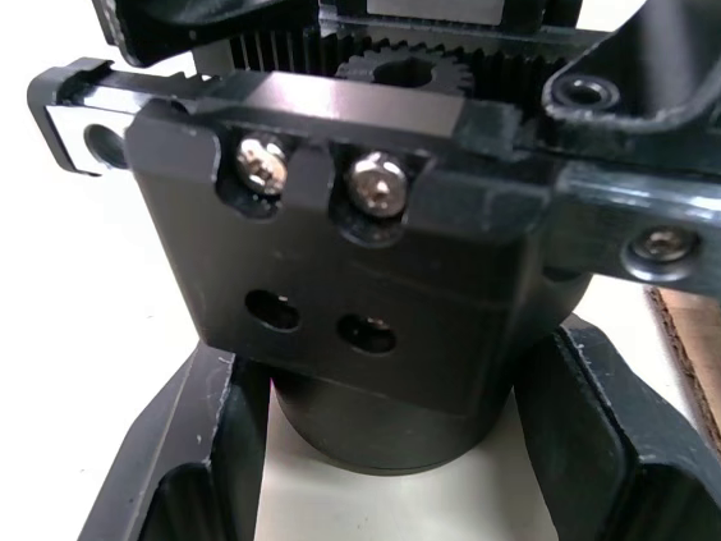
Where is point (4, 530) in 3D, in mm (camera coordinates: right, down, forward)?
(-58, 42, 79)

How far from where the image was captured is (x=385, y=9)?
67 millimetres

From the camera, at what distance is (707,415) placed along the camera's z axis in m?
0.091

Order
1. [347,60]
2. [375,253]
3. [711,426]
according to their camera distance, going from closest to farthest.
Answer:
[375,253] < [347,60] < [711,426]

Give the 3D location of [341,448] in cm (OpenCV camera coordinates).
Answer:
(-0.3, 2.8, 8.0)

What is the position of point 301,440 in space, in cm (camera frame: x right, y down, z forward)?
(-1.1, 3.1, 9.1)

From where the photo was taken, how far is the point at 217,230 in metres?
0.049

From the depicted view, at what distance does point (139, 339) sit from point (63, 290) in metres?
0.026

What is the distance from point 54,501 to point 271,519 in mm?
37

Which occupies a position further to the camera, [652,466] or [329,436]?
[329,436]

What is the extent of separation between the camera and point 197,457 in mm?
56

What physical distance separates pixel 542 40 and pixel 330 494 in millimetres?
75

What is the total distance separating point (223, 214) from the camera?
1.90 inches

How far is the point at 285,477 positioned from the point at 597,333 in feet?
0.184

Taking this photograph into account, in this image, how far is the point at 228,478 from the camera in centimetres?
6.0

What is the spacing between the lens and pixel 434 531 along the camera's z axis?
0.262 ft

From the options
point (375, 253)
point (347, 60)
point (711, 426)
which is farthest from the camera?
point (711, 426)

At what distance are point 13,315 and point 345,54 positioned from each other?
9.3 centimetres

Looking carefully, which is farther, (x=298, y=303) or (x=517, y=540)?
(x=517, y=540)

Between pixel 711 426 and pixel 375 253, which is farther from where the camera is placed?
pixel 711 426

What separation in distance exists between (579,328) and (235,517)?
0.173 feet

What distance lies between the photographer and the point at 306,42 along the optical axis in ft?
0.221

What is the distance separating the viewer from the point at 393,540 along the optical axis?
0.079 meters
